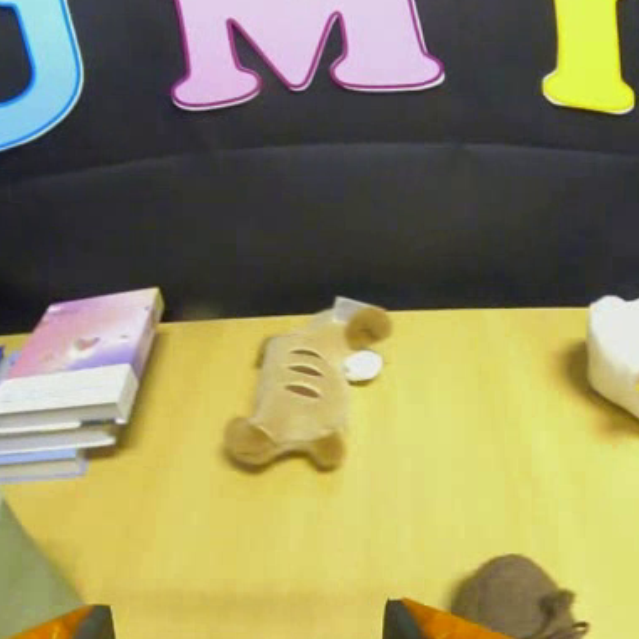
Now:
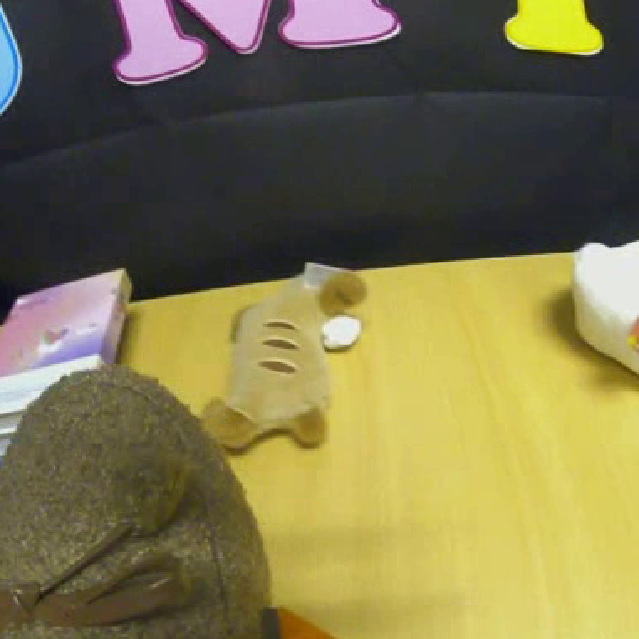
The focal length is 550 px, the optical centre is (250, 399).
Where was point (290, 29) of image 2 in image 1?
[341, 70]
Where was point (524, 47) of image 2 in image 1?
[559, 103]
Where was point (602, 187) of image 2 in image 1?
[623, 242]
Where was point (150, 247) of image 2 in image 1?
[184, 269]
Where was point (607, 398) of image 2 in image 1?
[613, 443]
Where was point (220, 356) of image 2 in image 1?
[245, 378]
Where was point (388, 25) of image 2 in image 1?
[432, 74]
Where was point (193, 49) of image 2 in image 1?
[248, 81]
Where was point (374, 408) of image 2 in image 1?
[390, 438]
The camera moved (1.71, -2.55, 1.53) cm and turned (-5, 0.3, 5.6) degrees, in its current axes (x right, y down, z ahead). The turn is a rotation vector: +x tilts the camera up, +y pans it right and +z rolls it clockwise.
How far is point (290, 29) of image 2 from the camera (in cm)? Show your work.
In image 1: (341, 70)
Lens distortion: too large to triangulate
Estimated depth ≈ 51.3 cm
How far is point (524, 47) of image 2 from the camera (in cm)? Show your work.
In image 1: (559, 103)
Lens distortion: too large to triangulate
Estimated depth ≈ 50.2 cm
